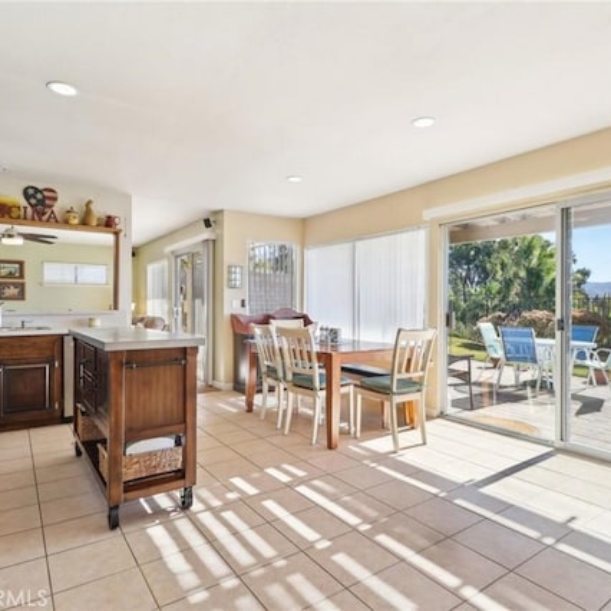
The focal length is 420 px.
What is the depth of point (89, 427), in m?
3.062
